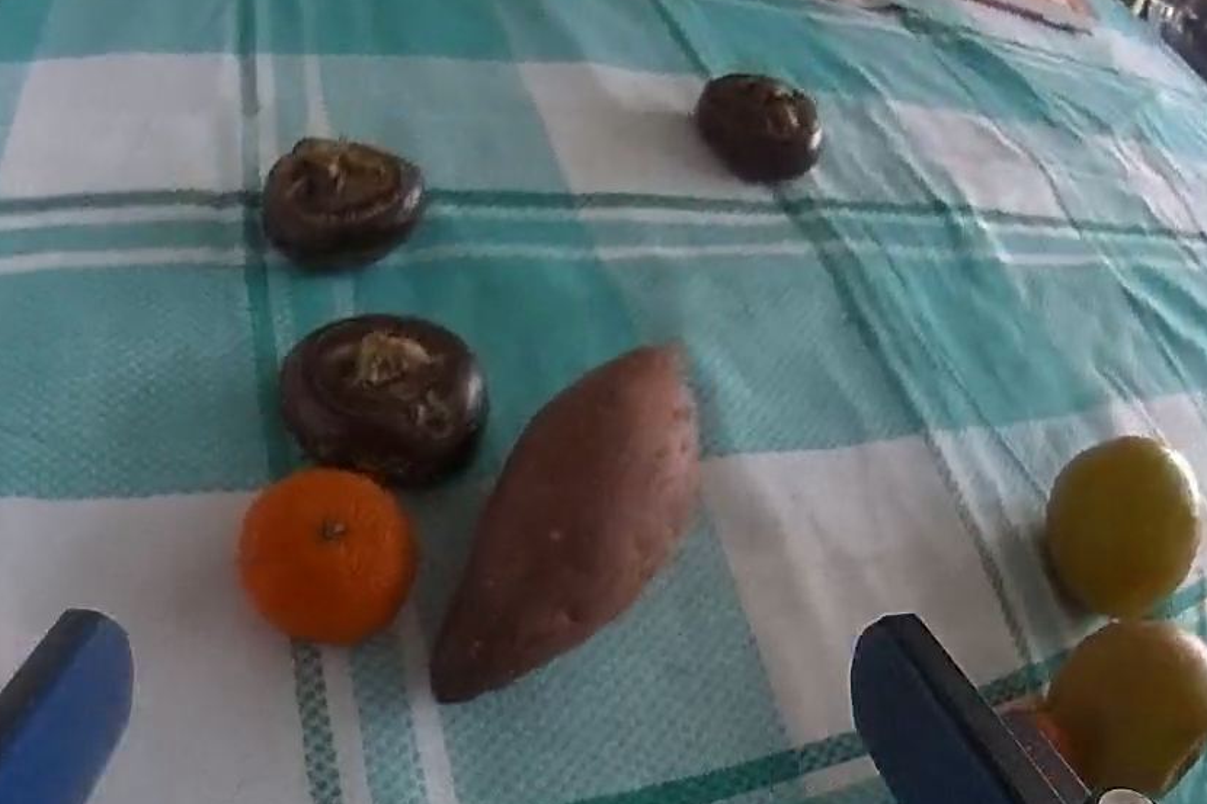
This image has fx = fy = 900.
Moving the bright orange located at [327, 554] toward the sweet potato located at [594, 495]: is that a move to the left or to the right in this view?
Right
Is the bright orange located at [327, 554] over 10 millimeters across?
Yep
Is the sweet potato too wide for the robot's fingers, which open to 59 millimeters?
Nope
